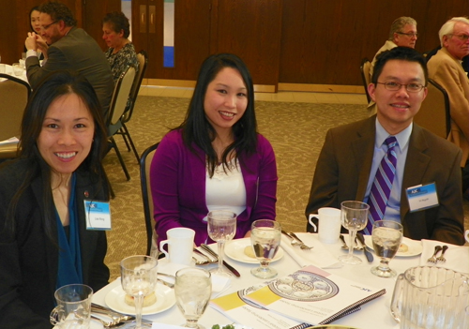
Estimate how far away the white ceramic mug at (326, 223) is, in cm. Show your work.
Endpoints: (325, 207), (325, 243)
Physical size ≈ 12.8 cm
Size in the image = 243 - 207 = 36 px
Focal length ≈ 550 px
Distance from the camera = focal length * physical size / size in the image = 550 * 12.8 / 36 = 195.6 cm
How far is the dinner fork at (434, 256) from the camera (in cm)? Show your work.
Endpoints: (438, 245), (431, 263)
Physical size ≈ 6.2 cm
Size in the image = sqrt((438 - 431)^2 + (263 - 245)^2) = 19 px
Distance from the camera = focal length * physical size / size in the image = 550 * 6.2 / 19 = 179.5 cm
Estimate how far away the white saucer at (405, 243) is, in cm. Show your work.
Endpoints: (366, 245), (422, 248)
Physical size ≈ 19.4 cm
Size in the image = sqrt((422 - 366)^2 + (248 - 245)^2) = 56 px
Distance from the camera = focal length * physical size / size in the image = 550 * 19.4 / 56 = 190.5 cm
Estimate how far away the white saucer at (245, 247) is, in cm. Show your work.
Endpoints: (227, 244), (281, 259)
Physical size ≈ 18.2 cm
Size in the image = sqrt((281 - 227)^2 + (259 - 244)^2) = 56 px
Distance from the camera = focal length * physical size / size in the image = 550 * 18.2 / 56 = 178.8 cm
